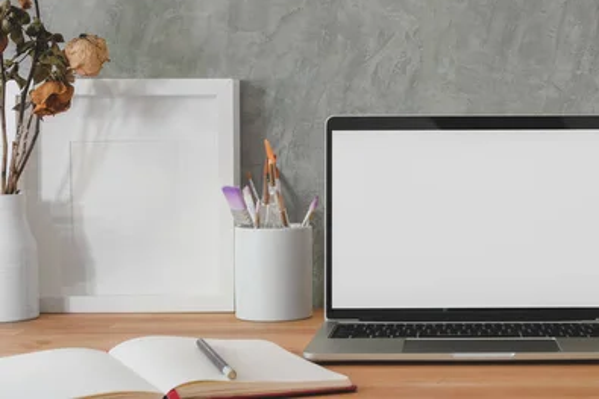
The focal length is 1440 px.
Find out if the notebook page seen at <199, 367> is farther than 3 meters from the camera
no

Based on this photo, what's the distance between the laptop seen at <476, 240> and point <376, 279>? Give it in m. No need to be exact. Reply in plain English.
Just about 0.1 meters.

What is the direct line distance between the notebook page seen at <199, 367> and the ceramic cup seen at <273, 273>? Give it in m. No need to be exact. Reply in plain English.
My estimate is 0.3 meters.

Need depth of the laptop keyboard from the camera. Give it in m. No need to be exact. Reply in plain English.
Close to 1.4 meters.

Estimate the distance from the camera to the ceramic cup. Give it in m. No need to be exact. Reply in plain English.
1.4 meters, roughly.

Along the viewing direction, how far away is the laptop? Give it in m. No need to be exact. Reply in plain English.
It's about 1.4 meters away.

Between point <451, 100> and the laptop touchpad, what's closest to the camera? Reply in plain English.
Pretty sure it's the laptop touchpad.

